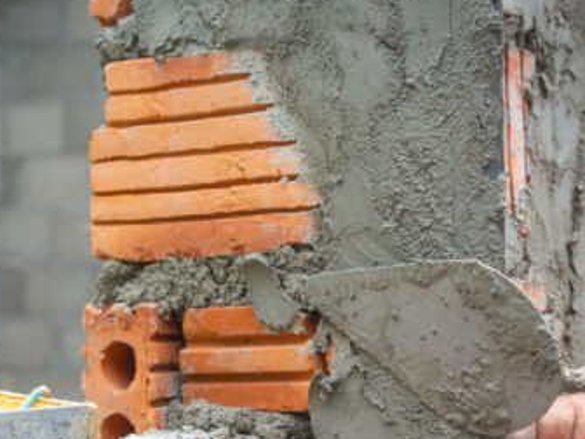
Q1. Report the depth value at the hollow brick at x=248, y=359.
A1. 85.1 cm.

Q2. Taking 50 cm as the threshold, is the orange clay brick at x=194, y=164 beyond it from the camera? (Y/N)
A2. Y.

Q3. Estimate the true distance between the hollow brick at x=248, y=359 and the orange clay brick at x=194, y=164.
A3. 11.5 cm.

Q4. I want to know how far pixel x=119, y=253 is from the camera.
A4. 89.7 cm.

